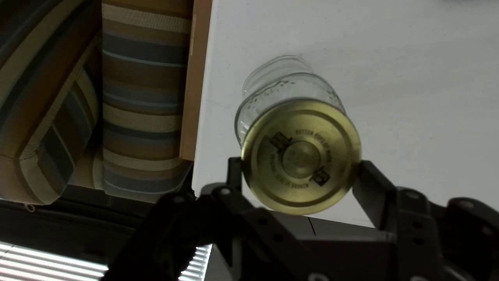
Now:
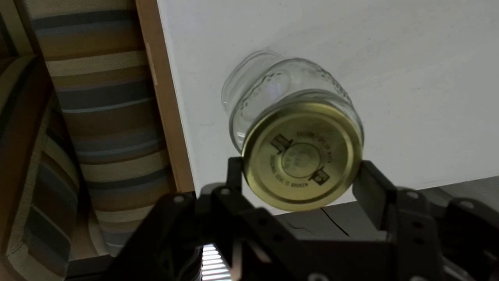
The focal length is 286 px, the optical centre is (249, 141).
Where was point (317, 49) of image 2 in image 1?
[345, 70]
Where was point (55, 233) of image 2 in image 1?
[64, 155]
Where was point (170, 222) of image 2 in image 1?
on the gripper
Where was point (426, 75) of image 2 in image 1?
[442, 128]
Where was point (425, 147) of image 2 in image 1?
hidden
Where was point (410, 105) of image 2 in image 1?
[417, 151]
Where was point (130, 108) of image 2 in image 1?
[162, 69]
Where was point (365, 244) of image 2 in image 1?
on the gripper
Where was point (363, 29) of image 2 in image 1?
[395, 66]
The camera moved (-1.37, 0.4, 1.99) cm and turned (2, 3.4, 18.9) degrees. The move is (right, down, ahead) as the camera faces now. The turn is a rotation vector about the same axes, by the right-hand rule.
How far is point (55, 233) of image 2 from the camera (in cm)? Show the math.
In image 1: (64, 155)
Lens distortion: small
Corrected for the turn = (64, 155) rotated by (-2, -3.4, -18.9) degrees = (55, 231)
Disparity in y = 231 − 233 = -2 px, too small to triangulate
Estimated depth ≈ 32.9 cm
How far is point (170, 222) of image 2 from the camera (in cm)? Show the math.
In image 1: it moves with the camera, so can't triangulate
Estimated depth ≈ 10.0 cm
